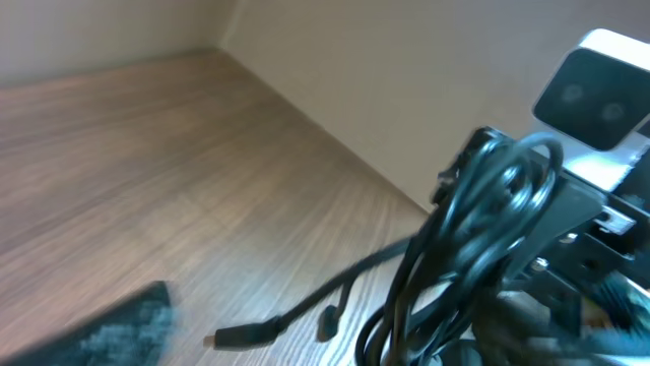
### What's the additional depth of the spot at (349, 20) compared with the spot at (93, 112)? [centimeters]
25.1 centimeters.

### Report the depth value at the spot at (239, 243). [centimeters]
51.7 centimeters.

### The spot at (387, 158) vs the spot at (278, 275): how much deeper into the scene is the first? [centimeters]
38.1 centimeters.

